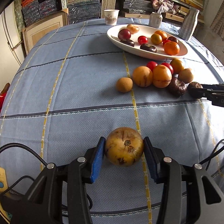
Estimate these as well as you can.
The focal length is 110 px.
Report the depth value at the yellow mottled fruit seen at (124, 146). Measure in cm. Roughly 10.1 centimeters.
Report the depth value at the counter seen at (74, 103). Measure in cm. Roughly 16.8 centimeters.
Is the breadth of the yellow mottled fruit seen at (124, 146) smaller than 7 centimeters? yes
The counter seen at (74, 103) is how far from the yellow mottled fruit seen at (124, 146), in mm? About 120 millimeters, straight-line.
